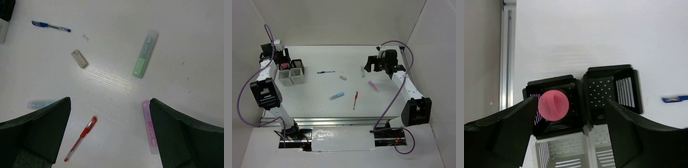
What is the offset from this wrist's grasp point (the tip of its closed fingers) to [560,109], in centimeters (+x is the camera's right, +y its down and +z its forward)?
(-1.5, 1.5, 2.9)

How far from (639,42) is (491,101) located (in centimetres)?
36.7

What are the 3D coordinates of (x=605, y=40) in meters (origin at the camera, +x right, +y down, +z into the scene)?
(0.069, -0.105, 0.320)

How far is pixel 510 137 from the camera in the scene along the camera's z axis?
0.297 feet

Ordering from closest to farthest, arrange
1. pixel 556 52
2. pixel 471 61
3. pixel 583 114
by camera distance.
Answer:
pixel 583 114 < pixel 471 61 < pixel 556 52

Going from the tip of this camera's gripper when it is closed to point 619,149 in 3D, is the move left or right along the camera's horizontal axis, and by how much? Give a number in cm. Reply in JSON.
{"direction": "right", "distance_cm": 3.8}

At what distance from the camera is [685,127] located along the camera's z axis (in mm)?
317

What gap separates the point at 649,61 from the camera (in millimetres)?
322

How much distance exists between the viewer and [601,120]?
0.204 m

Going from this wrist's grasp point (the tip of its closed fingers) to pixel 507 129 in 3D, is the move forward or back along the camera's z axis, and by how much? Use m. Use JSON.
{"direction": "back", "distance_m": 0.063}

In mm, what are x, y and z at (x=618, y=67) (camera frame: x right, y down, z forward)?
(63, -27, 207)

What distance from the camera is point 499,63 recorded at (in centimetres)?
33.3

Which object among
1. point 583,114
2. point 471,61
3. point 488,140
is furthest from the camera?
point 471,61

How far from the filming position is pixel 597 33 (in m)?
0.320

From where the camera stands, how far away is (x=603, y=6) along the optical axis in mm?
323

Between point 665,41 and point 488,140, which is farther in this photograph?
point 665,41

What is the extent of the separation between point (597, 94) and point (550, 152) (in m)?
0.163

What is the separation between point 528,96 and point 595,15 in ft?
0.808

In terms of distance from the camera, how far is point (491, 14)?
308 mm

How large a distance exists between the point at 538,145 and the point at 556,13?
282 millimetres

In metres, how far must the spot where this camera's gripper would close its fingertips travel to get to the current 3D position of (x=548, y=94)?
0.040

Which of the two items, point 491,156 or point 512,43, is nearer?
point 491,156

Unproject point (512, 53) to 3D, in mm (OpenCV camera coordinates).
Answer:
(-152, -74, 326)

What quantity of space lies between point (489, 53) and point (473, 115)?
0.435 ft

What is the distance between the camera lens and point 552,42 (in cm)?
31.4

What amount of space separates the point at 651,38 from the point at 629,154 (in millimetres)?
324
